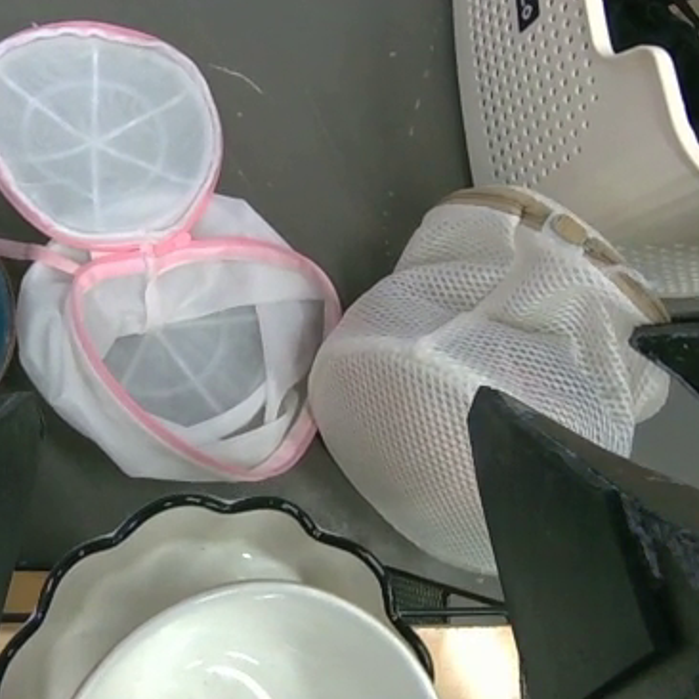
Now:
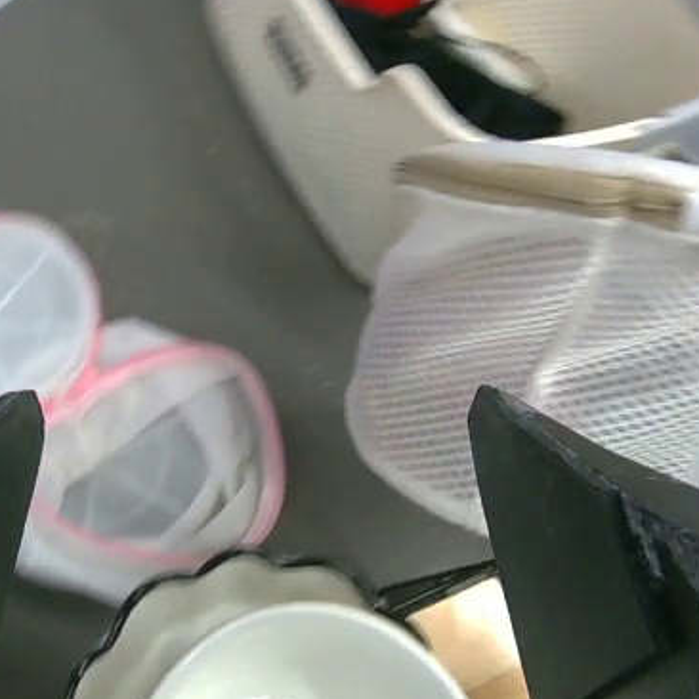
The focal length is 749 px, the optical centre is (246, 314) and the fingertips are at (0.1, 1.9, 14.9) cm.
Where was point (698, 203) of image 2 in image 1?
out of view
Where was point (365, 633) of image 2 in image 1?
[368, 634]
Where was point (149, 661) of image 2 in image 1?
[145, 565]
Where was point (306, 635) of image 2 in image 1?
[308, 617]
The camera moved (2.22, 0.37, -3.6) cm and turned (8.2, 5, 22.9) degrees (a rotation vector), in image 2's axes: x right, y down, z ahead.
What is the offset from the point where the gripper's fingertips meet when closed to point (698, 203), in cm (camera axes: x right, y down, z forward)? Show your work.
Match in image 1: out of view, so can't triangulate
Estimated depth ≈ 21.0 cm
Right of the camera ≈ 12.8 cm
Down from the camera ≈ -3.2 cm
From the fingertips = (right, down, depth) − fingertips = (12.8, -3.2, 21.0) − (0.1, 1.9, 14.9) = (12.7, -5.1, 6.1) cm
Between the fingers? no
